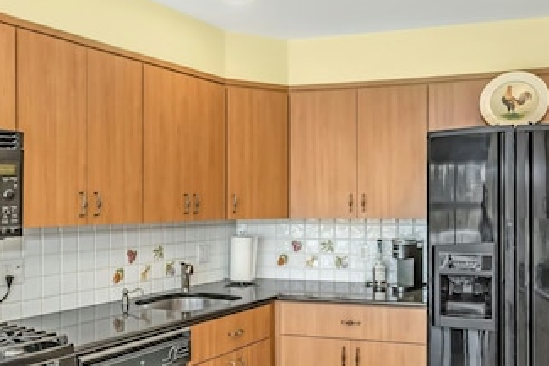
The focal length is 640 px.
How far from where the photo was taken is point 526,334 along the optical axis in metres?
2.99

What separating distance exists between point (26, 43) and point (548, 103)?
2681 millimetres

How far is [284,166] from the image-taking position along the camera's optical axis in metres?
4.05

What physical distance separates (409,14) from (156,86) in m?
1.46

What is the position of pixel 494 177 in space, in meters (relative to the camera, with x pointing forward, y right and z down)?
(3.07, 1.05, -0.02)

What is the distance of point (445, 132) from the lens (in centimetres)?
322

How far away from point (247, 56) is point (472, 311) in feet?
6.54

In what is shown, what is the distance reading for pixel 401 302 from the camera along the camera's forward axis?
133 inches

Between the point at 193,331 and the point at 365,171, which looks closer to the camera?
the point at 193,331

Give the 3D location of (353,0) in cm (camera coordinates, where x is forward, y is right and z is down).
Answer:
(338, 41, -93)

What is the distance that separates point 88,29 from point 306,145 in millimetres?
1600

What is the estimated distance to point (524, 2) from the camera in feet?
11.2

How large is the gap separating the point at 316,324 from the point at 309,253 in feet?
2.44

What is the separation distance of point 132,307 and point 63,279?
40 centimetres

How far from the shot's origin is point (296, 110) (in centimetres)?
408

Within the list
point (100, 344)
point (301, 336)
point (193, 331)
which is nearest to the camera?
point (100, 344)

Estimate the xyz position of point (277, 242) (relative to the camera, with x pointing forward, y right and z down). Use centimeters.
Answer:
(426, 2, 40)

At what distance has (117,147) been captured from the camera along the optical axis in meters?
2.96

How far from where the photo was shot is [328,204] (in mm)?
3965

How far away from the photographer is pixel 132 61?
122 inches

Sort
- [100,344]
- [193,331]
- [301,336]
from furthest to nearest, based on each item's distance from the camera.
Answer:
1. [301,336]
2. [193,331]
3. [100,344]

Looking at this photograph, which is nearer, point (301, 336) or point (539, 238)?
point (539, 238)
